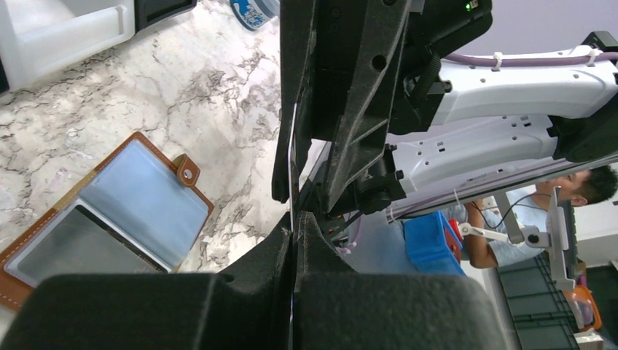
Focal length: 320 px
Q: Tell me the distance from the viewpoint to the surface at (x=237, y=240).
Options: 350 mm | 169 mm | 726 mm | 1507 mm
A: 350 mm
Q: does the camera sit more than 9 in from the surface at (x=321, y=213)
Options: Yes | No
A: Yes
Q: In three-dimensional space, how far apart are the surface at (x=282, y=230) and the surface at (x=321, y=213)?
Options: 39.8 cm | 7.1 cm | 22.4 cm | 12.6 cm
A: 39.8 cm
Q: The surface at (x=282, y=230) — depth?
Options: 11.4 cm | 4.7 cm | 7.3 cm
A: 11.4 cm
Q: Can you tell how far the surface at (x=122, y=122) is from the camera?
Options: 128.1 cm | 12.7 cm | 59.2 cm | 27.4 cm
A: 27.4 cm
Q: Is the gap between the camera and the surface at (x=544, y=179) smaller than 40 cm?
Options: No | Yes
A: No
